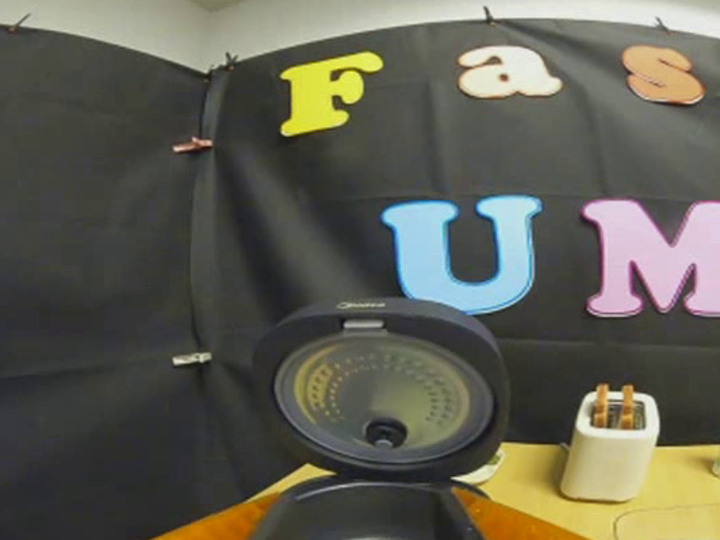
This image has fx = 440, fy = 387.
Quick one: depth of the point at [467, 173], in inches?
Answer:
34.8 in.
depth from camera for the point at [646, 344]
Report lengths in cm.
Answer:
74.2 cm.
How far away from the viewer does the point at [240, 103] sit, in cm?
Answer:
112.5 cm.
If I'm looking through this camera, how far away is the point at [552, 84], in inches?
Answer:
31.7 in.
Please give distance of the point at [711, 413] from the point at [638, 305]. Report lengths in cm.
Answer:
34.0 cm.
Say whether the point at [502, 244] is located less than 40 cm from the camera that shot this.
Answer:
No.
